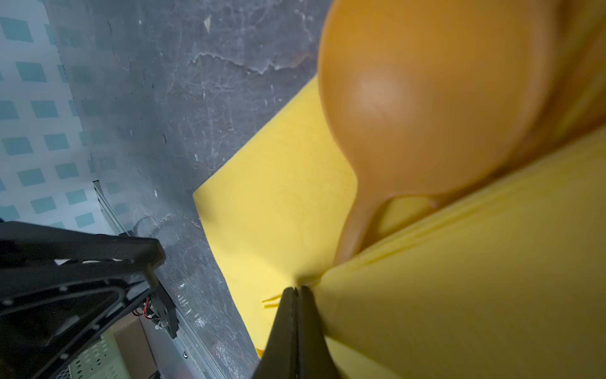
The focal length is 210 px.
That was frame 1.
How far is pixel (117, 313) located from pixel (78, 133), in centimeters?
52.8 centimeters
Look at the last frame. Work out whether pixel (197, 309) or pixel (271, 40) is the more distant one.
pixel (197, 309)
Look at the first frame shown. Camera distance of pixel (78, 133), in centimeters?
45.1 centimeters
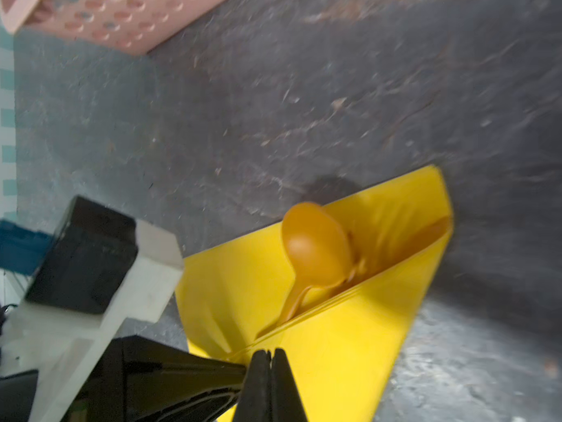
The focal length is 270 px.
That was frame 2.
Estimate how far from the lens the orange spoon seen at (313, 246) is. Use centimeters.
13.0 centimeters
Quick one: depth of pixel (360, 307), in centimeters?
12.8 centimeters
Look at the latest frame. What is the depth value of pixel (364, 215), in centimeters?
13.3 centimeters
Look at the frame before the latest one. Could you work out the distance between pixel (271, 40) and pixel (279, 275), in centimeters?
9.3 centimeters
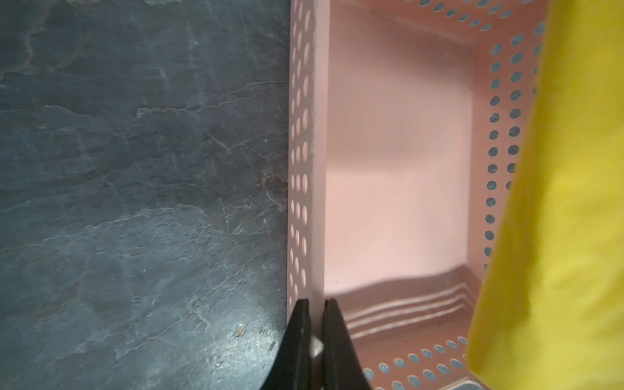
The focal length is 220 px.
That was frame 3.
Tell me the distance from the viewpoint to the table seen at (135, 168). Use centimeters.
12.9 centimeters
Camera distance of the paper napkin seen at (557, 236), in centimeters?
6.0 centimeters
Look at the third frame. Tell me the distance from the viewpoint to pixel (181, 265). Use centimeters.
13.9 centimeters
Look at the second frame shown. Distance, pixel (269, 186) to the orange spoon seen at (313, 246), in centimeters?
5.0 centimeters
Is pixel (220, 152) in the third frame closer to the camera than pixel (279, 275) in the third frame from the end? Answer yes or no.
no
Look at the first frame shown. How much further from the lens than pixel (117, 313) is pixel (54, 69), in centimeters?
28.7 centimeters
